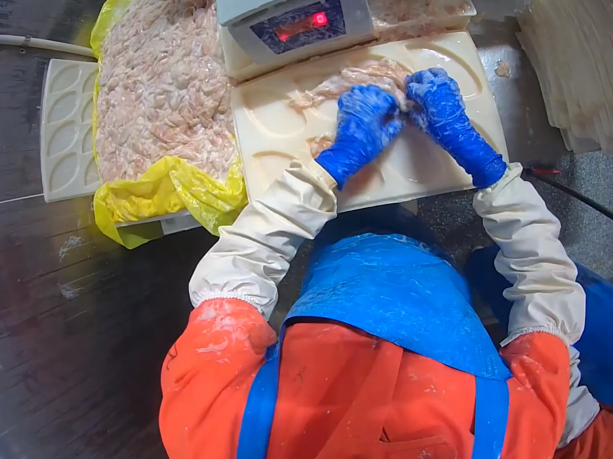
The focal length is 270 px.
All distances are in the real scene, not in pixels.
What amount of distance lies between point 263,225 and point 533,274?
36.7 cm

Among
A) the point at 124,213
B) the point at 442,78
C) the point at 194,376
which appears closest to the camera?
the point at 194,376

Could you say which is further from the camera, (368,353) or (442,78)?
(442,78)

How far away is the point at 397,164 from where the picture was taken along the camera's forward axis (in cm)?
42.7

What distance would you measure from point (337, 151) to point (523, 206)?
0.872 ft

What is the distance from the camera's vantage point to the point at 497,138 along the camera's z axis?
350 mm

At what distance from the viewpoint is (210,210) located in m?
0.551

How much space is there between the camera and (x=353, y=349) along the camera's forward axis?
214 millimetres

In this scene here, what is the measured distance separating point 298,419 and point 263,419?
0.035m

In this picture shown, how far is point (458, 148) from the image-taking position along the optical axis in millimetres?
299

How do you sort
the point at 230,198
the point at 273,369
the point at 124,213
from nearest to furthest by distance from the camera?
the point at 273,369 < the point at 230,198 < the point at 124,213

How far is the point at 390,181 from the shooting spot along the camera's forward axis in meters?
0.432

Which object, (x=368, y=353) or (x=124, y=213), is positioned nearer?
(x=368, y=353)

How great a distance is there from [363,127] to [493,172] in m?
0.189

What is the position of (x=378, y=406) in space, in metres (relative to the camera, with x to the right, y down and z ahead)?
(0.049, 0.120, 0.147)

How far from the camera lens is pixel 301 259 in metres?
0.722

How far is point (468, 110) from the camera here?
13.95 inches

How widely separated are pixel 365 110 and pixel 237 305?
0.310 metres

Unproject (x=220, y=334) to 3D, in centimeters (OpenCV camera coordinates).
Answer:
(-8.5, 10.5, 24.2)

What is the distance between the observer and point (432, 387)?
0.524ft

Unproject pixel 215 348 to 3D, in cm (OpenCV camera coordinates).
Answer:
(-8.6, 11.4, 22.6)

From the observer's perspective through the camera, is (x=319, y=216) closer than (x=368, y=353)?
No

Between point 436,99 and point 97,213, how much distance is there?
89.2 centimetres
